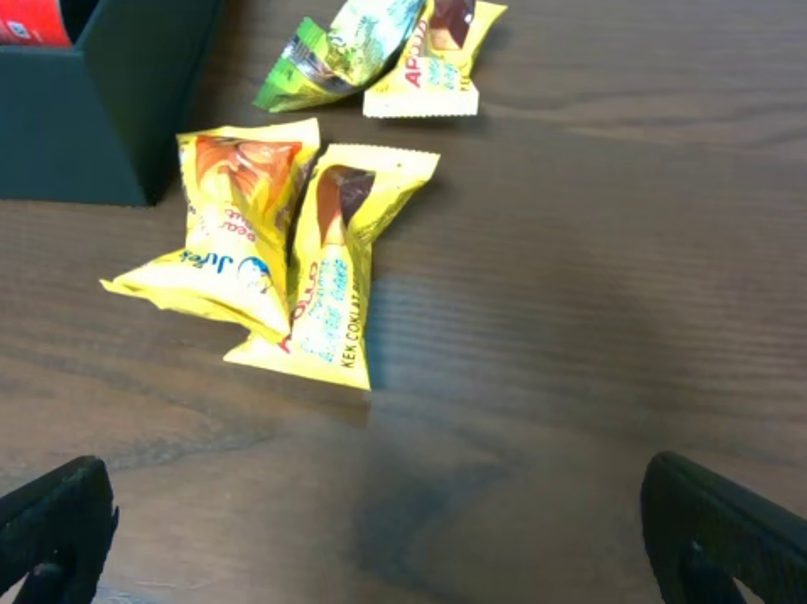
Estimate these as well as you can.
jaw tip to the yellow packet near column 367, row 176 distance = 15.2 centimeters
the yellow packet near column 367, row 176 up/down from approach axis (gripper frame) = 2.4 centimeters up
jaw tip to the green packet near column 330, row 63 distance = 21.9 centimeters
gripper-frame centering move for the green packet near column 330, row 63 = 1.9 centimeters left, 6.5 centimeters up
